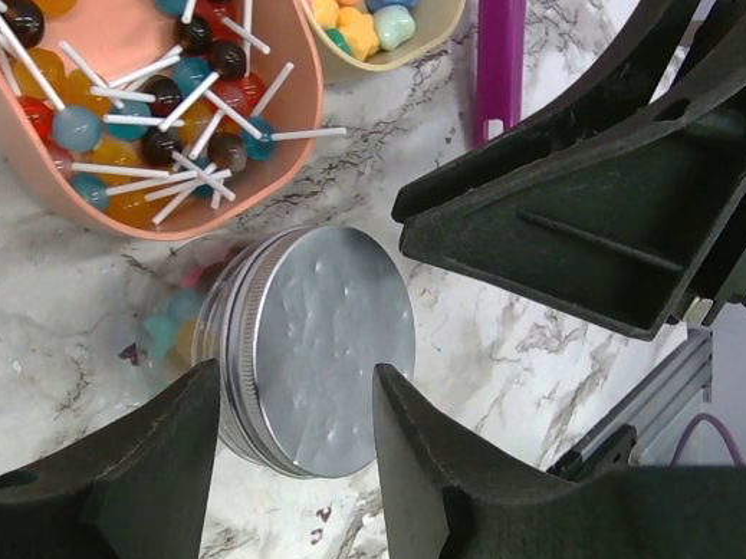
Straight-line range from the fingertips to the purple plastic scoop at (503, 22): 9.5 inches.
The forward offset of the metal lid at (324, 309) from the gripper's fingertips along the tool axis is 1.3 inches.
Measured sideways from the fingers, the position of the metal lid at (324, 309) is 0.3 inches right.
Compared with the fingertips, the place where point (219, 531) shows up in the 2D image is lower.
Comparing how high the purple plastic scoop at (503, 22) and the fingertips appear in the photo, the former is higher.
